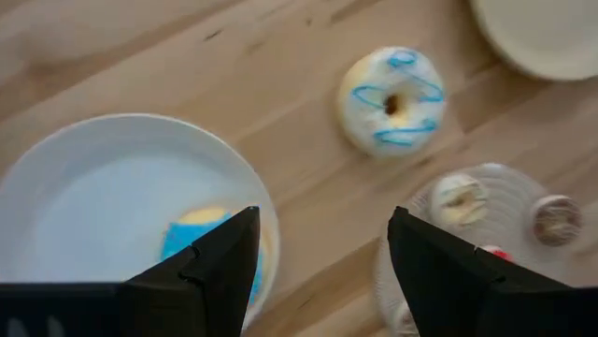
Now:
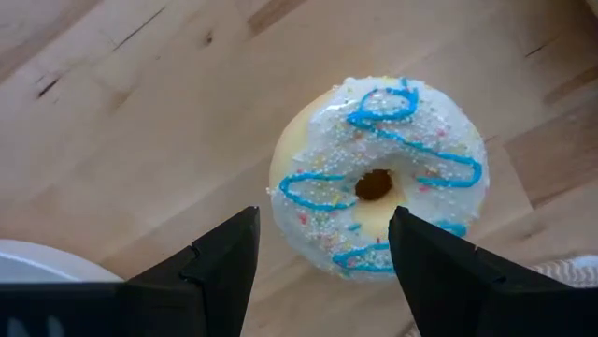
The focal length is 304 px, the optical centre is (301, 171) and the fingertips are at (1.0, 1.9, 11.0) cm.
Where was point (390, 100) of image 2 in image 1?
[405, 55]
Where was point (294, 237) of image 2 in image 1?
[355, 121]
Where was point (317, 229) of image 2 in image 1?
[368, 116]
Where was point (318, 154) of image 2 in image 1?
[373, 77]
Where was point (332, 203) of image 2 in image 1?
[377, 102]
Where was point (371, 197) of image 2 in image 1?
[389, 111]
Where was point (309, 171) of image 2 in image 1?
[368, 84]
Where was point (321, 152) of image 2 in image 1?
[375, 75]
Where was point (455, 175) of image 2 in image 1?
[432, 94]
